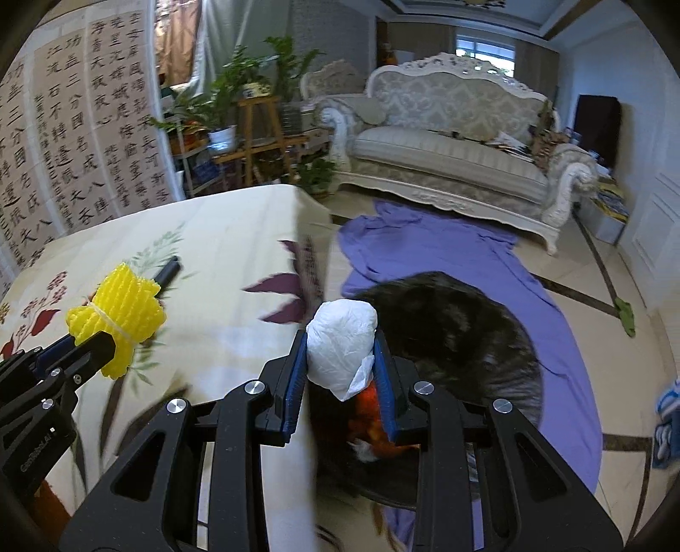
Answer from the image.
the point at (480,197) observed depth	1.4 metres
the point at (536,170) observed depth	1.1 metres
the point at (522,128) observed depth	1.4 metres
